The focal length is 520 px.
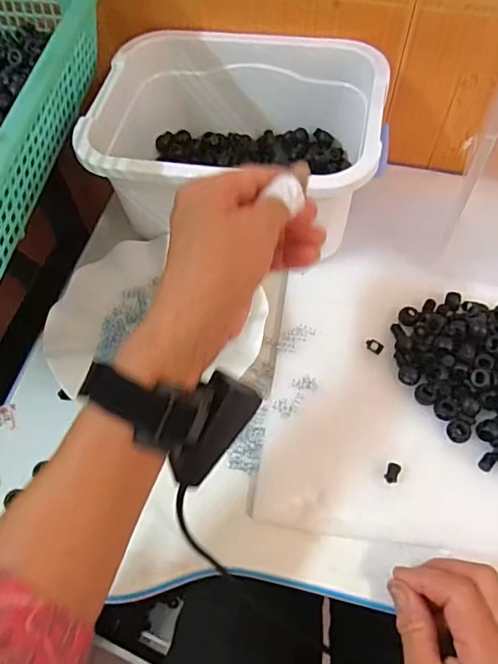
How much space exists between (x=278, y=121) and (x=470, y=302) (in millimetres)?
271

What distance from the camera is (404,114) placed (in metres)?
0.541

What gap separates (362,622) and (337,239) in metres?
0.354

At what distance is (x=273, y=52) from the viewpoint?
0.512 metres

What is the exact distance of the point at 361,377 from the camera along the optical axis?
437 millimetres

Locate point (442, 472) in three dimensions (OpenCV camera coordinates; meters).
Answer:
(0.149, 0.108, 0.403)

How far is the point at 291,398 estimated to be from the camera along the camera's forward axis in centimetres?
43.0

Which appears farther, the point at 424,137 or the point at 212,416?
the point at 424,137

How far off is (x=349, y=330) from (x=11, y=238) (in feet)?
0.927

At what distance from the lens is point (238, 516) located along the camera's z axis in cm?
39.1

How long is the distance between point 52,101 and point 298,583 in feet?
1.313

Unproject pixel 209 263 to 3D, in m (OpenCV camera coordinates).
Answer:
(-0.020, -0.035, 0.269)

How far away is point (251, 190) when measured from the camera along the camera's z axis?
1.041 ft

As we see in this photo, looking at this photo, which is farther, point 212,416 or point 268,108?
point 268,108

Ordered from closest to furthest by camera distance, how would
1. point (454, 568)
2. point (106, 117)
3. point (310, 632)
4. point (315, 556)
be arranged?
point (454, 568), point (315, 556), point (310, 632), point (106, 117)

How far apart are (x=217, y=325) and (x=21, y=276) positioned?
443mm

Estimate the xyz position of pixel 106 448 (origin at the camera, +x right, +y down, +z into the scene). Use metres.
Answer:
(-0.070, 0.057, 0.258)

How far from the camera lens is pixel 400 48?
0.486 meters

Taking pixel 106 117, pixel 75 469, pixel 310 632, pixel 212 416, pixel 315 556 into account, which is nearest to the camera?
pixel 75 469

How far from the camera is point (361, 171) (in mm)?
393

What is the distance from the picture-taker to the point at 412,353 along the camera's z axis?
44.1 cm

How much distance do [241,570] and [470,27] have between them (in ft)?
1.626

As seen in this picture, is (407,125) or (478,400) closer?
(478,400)
